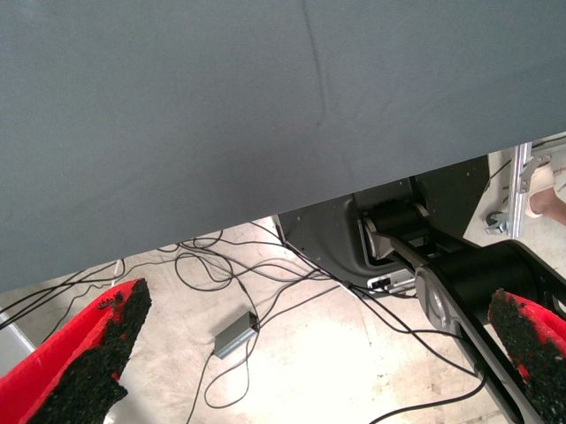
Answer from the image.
How far does the camera sit from point (478, 315)?
[A] 19.5 inches [B] 10.7 inches
[A]
How far does the camera sit from point (394, 227)?
[A] 60.5 inches [B] 105.9 inches [C] 185.3 inches [D] 34.6 inches
[D]
How far does the camera sit from point (236, 255)?
[A] 202.5 inches [B] 97.6 inches [C] 47.0 inches [D] 420.1 inches
[C]
How far does the camera sit from point (118, 272)?
[A] 45.3 inches [B] 171.5 inches [C] 88.2 inches [D] 333.7 inches
[A]
How far does the camera sit from point (342, 141)?
[A] 11.2 inches [B] 24.4 inches [C] 52.9 inches
[A]
How far does the camera sit from point (430, 117)?
[A] 6.3 inches [B] 11.3 inches
[B]
What depth does the camera see point (337, 349) at?
[A] 57.8 inches [B] 103.2 inches
[A]
